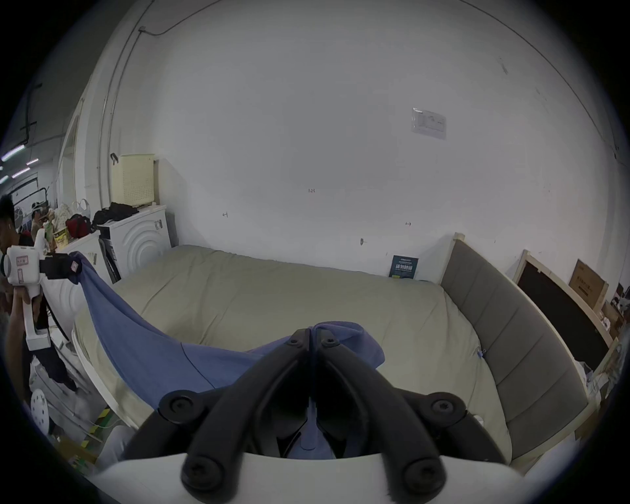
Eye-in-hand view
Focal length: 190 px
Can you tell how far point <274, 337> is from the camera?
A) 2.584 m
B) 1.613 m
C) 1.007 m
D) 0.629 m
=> D) 0.629 m
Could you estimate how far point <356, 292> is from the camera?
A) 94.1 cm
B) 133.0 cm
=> A) 94.1 cm
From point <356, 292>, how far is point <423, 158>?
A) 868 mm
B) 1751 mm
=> A) 868 mm
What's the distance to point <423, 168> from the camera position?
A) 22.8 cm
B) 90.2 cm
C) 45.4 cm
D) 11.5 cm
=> B) 90.2 cm
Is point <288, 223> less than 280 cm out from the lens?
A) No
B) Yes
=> B) Yes
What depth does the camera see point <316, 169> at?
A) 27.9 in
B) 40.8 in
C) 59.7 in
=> B) 40.8 in
